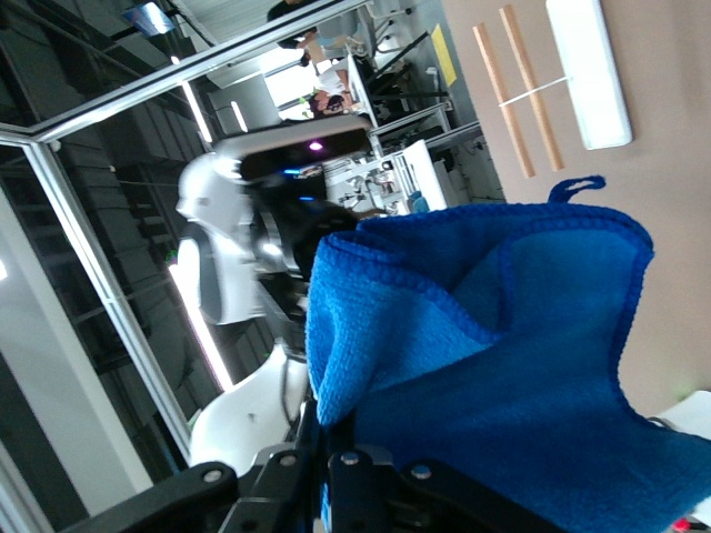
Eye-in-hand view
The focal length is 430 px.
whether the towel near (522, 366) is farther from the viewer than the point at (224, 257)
no
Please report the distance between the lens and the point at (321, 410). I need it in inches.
5.6 in
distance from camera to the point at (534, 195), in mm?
952 mm
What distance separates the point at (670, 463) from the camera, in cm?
15.2 cm
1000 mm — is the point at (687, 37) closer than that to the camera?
yes
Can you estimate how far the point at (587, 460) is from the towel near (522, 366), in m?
0.039 m
